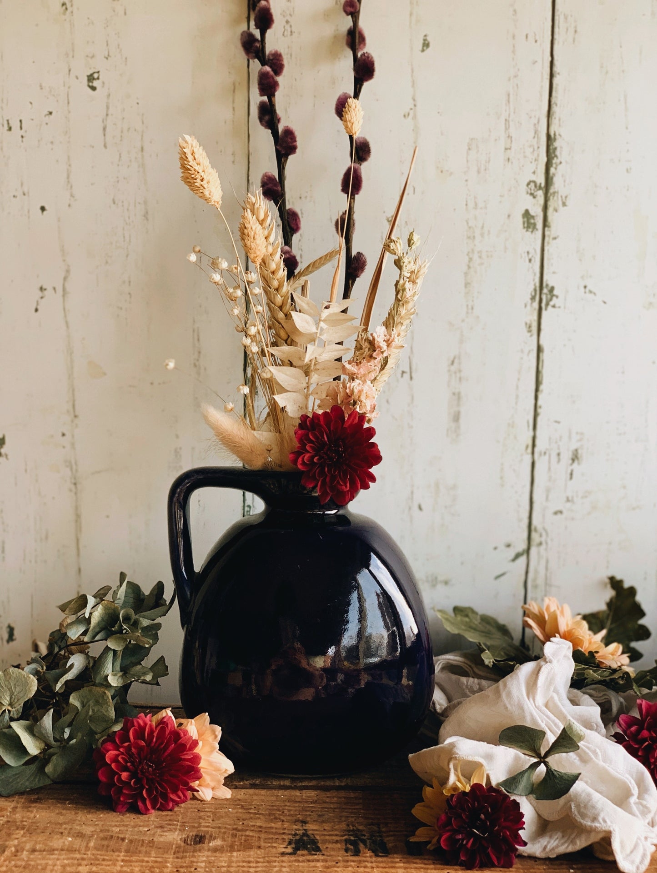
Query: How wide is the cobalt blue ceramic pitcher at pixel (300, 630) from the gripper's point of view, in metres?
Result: 0.159 m.
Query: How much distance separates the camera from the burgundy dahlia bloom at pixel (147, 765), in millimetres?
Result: 568 mm.
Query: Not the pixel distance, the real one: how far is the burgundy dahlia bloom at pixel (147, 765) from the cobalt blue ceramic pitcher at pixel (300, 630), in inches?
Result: 4.6 in.
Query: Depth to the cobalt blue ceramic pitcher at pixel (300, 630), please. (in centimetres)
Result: 58.5 cm.
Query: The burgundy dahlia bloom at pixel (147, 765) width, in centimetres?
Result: 6.1 cm.
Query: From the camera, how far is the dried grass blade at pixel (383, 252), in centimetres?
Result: 64.2 cm.
